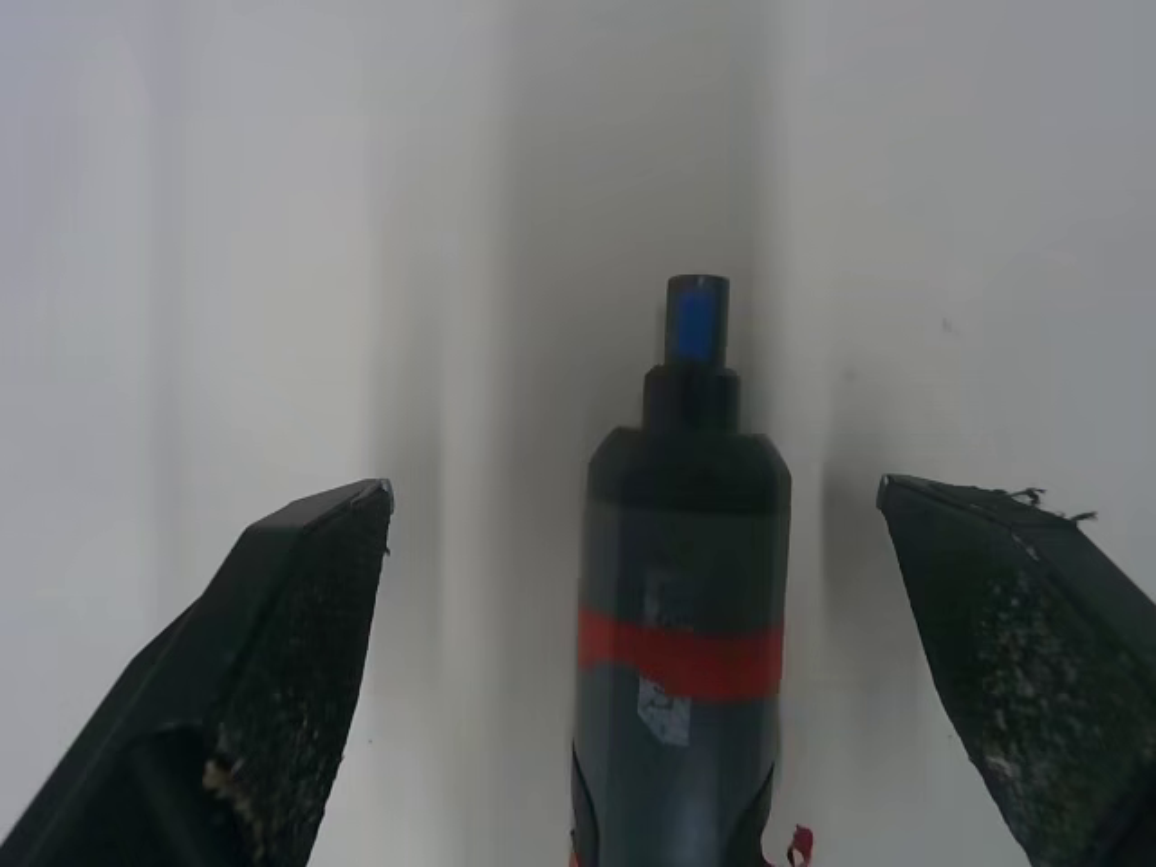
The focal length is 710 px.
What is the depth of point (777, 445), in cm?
12.1
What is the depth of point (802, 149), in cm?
12.1
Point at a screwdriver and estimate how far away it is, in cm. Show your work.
Pixel: (687, 615)
Endpoints: (581, 567), (786, 577)
Span in the image = √((786 − 581)² + (577 − 567)²) = 205 px
Real span ≈ 3.0 cm
Distance from the camera = focal length × real span / span in the image = 710 × 3.0 / 205 = 10.4 cm
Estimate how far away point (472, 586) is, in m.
0.132
